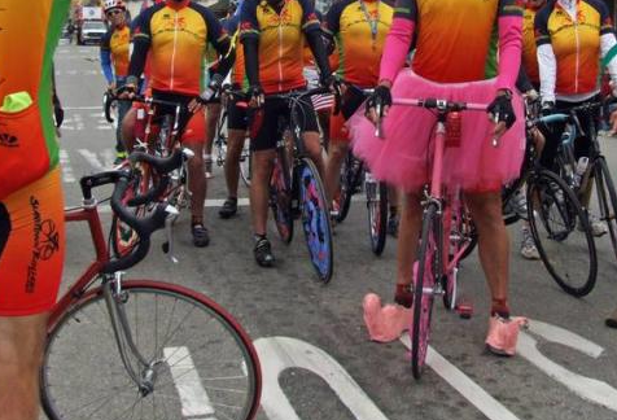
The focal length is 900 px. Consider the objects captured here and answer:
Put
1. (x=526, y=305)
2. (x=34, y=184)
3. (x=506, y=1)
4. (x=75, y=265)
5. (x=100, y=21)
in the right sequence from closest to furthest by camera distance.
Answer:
(x=34, y=184), (x=506, y=1), (x=526, y=305), (x=75, y=265), (x=100, y=21)

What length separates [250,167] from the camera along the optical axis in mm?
6825

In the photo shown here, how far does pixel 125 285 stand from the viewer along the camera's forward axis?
130 inches

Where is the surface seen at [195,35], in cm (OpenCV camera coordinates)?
(-92, -143, 737)

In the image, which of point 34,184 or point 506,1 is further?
point 506,1

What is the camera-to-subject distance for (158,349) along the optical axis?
3.51 meters

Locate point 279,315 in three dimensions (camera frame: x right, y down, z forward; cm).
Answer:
(-17, 62, 541)

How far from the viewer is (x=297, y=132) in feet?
21.2

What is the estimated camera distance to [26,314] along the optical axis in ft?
9.15

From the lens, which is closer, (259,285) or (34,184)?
(34,184)

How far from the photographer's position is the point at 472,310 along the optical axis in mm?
5431

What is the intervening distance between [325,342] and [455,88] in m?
1.54

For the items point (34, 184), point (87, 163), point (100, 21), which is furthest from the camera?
point (100, 21)

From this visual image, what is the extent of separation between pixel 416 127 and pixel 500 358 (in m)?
1.29

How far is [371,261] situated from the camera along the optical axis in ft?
22.0

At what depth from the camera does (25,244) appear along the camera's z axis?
274 centimetres

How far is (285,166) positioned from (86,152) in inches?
263

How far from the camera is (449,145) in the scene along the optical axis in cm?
459

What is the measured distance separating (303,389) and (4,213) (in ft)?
6.44

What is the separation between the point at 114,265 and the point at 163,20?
14.8ft

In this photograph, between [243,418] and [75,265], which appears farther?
[75,265]

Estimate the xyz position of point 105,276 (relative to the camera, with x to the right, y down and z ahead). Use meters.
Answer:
(-0.72, 0.23, 3.28)

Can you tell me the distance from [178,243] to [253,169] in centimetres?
101
